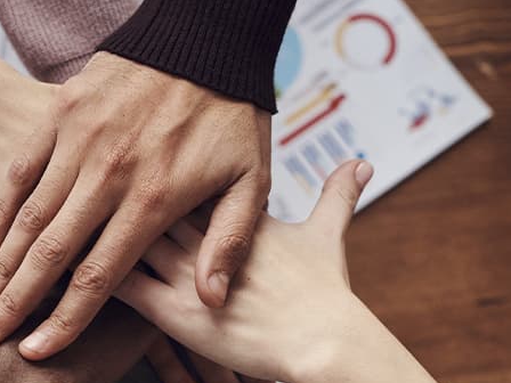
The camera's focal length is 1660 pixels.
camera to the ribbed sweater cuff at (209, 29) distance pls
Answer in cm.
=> 80.1cm
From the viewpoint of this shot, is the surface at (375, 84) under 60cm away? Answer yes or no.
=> no
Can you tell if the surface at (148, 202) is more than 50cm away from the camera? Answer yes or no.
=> yes
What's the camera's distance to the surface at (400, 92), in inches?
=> 38.3in
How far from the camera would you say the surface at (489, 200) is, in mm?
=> 970mm
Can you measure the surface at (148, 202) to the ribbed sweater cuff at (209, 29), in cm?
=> 8.9cm
